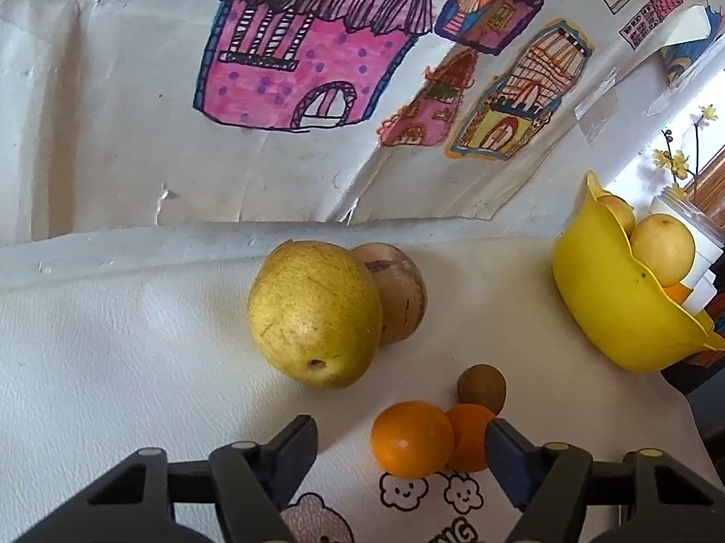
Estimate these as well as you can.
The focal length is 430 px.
Q1. For an arm entering from the left edge of the camera's view, which of the large yellow pear near (314, 316) or the kiwi near (482, 388) is first in line? Format: JSON
A1. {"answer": "the large yellow pear"}

Q2. Counting objects from the left edge of the photo, would the kiwi near (482, 388) be counted before the large yellow pear near (314, 316)? Format: JSON
A2. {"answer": "no"}

Q3. Suppose you skip the large yellow pear near (314, 316) except when it is nearer the camera than the kiwi near (482, 388). Do you skip the large yellow pear near (314, 316)? Format: JSON
A3. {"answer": "no"}

